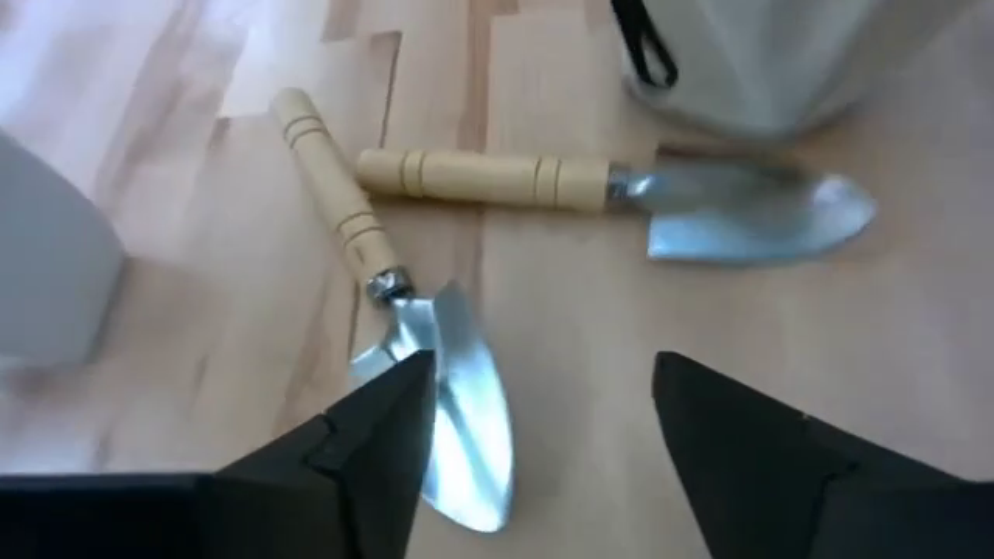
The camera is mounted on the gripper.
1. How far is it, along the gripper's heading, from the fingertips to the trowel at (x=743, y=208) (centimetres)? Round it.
7
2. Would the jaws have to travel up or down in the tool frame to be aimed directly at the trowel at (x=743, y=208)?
up
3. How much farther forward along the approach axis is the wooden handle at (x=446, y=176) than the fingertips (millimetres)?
92
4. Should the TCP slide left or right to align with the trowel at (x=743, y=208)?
right
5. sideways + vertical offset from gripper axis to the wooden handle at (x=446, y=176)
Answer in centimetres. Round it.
3 left / 3 up
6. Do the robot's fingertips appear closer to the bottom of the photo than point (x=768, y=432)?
no
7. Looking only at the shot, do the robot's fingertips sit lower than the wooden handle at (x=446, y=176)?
yes
